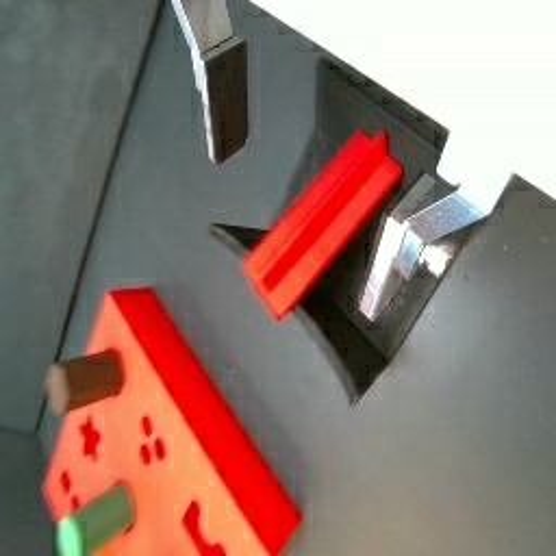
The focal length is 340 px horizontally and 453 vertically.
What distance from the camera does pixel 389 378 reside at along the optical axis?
0.237 metres

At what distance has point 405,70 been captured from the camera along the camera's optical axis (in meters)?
0.072

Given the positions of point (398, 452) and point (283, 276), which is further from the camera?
point (398, 452)

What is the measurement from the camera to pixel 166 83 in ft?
1.127

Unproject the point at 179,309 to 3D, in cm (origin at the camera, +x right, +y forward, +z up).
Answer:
(-9.3, 34.5, -2.2)

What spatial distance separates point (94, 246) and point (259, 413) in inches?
10.61

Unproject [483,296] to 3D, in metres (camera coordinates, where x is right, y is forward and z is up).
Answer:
(0.129, 0.206, -0.007)

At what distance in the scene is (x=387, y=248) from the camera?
0.359 ft

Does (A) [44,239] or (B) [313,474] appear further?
(A) [44,239]

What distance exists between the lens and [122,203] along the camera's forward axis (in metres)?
0.387

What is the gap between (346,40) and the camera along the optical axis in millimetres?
80

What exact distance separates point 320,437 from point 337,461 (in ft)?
0.060

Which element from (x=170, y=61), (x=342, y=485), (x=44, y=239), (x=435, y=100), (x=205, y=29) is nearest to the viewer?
(x=435, y=100)

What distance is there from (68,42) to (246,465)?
1.142ft

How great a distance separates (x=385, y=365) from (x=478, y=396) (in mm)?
57

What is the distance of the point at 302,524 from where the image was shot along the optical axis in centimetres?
27.7

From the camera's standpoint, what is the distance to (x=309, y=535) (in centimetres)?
27.4

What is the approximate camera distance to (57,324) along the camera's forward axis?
1.469 ft

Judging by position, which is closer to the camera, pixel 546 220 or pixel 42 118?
pixel 546 220

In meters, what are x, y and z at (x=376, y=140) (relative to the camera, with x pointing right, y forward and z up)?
(0.062, 0.201, 0.062)

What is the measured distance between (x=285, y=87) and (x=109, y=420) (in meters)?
0.282

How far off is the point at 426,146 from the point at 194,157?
215 mm

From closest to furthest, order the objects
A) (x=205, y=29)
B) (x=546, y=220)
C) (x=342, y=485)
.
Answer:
(x=205, y=29) < (x=546, y=220) < (x=342, y=485)
